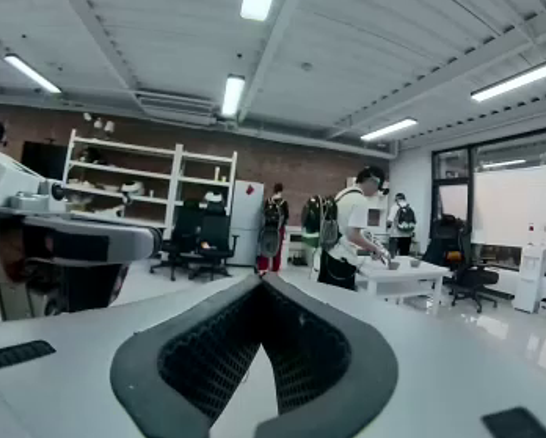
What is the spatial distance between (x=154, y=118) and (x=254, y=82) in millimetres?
2797

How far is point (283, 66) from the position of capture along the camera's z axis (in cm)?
266.2

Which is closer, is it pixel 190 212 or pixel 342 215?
pixel 342 215

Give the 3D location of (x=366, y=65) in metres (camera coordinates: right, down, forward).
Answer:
(1.185, -1.817, 2.396)

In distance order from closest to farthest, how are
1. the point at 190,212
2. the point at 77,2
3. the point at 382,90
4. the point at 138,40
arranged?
the point at 77,2, the point at 138,40, the point at 382,90, the point at 190,212

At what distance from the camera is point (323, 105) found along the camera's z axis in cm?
380.7

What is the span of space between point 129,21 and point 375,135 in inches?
163.09

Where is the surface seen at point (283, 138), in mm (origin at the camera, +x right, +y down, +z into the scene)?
(230, -1680, 4809)

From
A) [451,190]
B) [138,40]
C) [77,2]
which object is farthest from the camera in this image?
[451,190]

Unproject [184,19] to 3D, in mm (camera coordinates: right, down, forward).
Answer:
(-926, -2025, 1794)

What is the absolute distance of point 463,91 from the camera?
2.586 meters

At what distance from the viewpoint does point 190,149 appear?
4621 mm

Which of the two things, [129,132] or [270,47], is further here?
[129,132]

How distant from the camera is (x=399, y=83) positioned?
2.717 meters

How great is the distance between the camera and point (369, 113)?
11.690 feet

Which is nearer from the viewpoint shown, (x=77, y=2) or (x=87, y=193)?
(x=77, y=2)

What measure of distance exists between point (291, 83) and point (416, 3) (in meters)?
2.085

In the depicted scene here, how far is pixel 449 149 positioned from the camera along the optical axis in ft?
14.340

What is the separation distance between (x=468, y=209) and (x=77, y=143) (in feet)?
26.099

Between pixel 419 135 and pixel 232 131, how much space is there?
4262mm

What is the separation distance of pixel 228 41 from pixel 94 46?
1.686m

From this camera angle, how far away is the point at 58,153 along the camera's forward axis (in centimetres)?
359.2

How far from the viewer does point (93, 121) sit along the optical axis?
3768 millimetres
